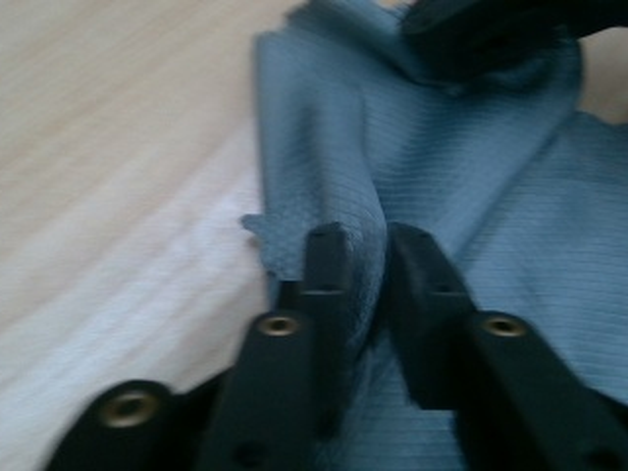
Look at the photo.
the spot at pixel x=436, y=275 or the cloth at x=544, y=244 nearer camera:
The spot at pixel x=436, y=275.
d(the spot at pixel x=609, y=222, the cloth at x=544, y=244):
0.028 meters.
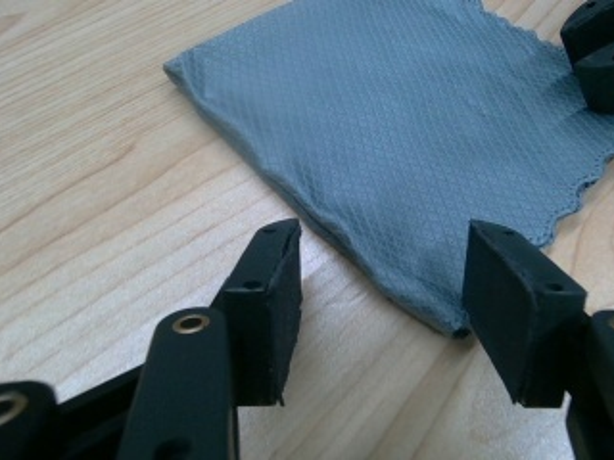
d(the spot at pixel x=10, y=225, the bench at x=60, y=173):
0.021 meters.
